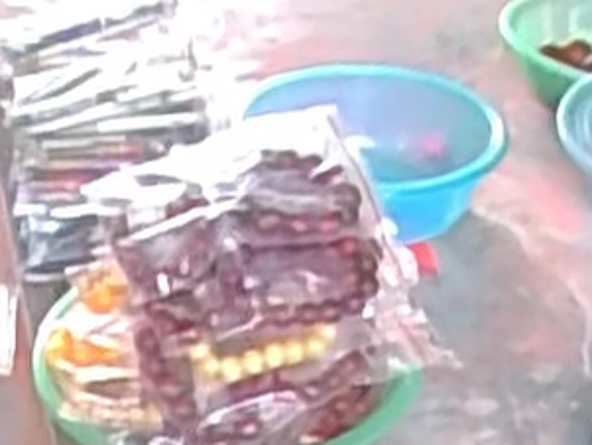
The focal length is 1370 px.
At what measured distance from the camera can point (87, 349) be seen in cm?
82.7

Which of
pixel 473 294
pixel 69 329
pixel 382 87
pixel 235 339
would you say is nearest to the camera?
pixel 235 339

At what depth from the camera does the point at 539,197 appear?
1.155 m

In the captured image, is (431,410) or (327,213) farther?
(431,410)

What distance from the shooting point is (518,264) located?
1076 mm

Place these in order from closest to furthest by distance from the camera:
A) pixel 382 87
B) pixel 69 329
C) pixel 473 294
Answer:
pixel 69 329, pixel 473 294, pixel 382 87

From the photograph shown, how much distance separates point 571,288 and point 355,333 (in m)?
0.305

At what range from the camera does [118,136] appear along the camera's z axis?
1.127 meters

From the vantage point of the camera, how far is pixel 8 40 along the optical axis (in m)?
1.261

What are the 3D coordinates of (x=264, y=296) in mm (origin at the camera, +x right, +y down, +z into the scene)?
(-18, 41, 774)

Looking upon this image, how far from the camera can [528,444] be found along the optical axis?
2.920ft

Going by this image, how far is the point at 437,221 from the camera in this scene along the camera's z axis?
3.468ft

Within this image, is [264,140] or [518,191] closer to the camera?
[264,140]

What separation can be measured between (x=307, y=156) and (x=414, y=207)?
221 millimetres

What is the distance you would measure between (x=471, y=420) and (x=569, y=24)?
57.0 centimetres

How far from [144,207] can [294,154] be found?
0.095m

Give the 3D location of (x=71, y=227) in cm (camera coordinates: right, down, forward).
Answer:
(-16.6, 0.4, 102.7)

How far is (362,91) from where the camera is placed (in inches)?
46.97

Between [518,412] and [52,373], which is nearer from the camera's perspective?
[52,373]

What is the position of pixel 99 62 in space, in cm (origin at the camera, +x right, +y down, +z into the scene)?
(-16.6, -13.6, 117.1)

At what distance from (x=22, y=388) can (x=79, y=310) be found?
1.315 feet

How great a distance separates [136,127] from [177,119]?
3.4 centimetres

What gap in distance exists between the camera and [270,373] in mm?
773
